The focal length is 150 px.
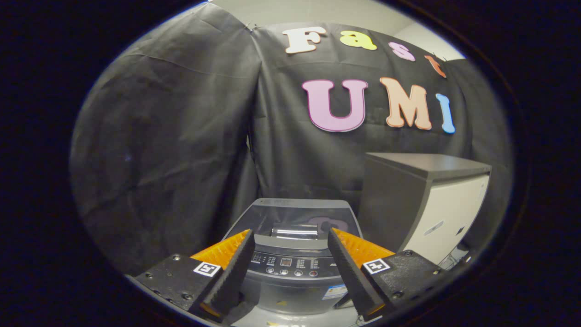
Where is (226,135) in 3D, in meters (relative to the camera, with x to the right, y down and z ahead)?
(-0.218, -0.110, 0.476)

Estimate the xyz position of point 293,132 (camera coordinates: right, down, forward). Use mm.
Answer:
(13, -145, 607)

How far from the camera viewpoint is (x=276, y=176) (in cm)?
64.5

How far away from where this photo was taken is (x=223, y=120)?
0.454 metres

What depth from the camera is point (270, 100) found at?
606 millimetres

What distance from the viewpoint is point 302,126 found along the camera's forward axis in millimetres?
599

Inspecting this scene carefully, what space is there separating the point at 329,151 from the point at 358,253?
1.760ft

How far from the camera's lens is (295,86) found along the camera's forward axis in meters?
0.590

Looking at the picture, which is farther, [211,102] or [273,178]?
[273,178]

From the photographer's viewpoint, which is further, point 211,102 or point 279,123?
point 279,123

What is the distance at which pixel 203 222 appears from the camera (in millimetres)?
363

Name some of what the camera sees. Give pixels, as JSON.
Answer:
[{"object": "cabinet", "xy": [425, 205]}, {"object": "washer", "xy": [293, 256]}]

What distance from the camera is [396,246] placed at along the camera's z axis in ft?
0.605

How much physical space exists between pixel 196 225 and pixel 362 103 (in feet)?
2.532

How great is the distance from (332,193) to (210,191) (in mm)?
472

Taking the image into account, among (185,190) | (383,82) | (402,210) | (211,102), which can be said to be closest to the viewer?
(402,210)

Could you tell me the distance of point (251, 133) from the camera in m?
0.626

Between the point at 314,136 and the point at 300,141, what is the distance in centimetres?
6.5
